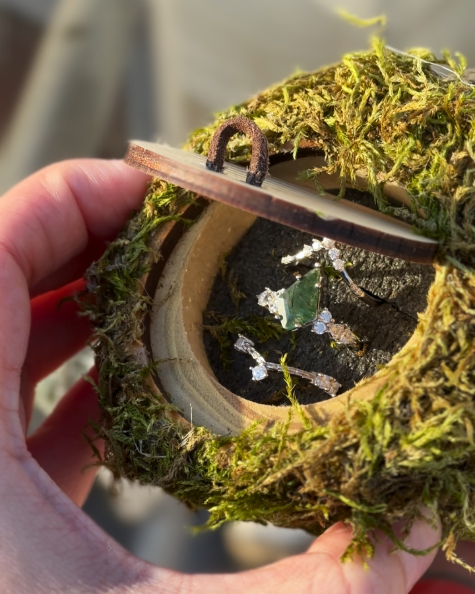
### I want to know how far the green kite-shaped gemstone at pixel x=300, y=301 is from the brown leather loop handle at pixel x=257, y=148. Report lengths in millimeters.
30 mm

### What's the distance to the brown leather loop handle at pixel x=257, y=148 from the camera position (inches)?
4 in

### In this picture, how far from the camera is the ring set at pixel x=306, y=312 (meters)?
0.13 m

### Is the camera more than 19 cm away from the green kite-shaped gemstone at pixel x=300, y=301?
no

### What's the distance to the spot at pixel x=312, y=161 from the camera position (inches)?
5 in

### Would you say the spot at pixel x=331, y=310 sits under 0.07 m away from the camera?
no

